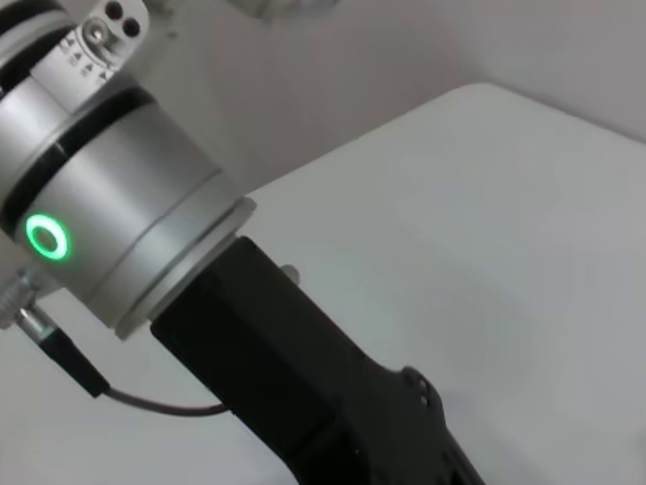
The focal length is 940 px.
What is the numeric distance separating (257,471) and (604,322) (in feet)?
0.691

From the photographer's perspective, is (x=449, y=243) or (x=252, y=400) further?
(x=449, y=243)

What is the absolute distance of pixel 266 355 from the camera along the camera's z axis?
0.295 metres

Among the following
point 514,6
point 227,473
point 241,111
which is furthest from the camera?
point 241,111

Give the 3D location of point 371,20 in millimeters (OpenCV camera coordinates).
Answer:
(48, -216, 935)

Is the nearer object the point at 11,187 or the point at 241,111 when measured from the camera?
the point at 11,187

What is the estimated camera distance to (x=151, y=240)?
284 millimetres

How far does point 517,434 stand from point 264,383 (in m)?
0.218

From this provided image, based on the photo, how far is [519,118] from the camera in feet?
2.464

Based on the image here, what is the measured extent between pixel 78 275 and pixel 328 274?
14.25 inches

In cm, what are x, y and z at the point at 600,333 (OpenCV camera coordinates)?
(15.4, 5.0, 51.7)

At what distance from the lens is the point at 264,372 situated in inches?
11.69

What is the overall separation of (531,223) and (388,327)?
0.417 ft

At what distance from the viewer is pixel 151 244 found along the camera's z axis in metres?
0.284

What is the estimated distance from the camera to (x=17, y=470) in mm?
578

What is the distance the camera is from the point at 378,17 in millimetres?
922

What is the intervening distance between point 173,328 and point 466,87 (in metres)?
0.577

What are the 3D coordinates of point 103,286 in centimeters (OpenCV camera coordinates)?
(-6.7, 1.4, 28.9)

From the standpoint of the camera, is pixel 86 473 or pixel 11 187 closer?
pixel 11 187

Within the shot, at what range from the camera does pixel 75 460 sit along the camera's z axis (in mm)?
566

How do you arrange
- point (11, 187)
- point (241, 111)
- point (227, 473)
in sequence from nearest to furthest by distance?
point (11, 187) → point (227, 473) → point (241, 111)

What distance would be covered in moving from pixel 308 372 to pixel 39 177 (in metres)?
0.100

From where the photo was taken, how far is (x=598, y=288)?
549 mm
